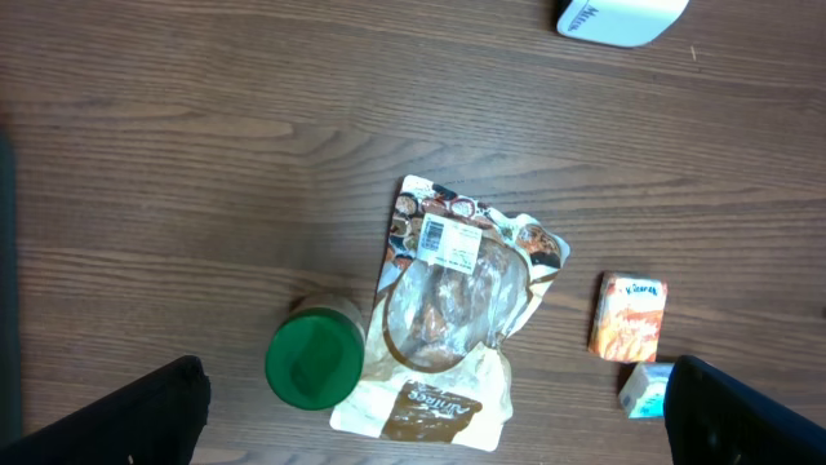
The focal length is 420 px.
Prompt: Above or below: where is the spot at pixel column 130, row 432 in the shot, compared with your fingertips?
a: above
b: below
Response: b: below

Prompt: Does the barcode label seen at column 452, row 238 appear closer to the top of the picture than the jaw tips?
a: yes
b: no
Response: a: yes

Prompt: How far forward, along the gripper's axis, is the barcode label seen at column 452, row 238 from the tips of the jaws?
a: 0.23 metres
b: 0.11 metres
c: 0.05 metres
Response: a: 0.23 metres

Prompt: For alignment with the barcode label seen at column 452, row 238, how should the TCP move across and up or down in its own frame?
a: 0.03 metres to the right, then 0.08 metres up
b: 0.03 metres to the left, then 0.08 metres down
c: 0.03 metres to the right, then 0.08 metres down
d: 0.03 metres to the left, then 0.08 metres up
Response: c: 0.03 metres to the right, then 0.08 metres down

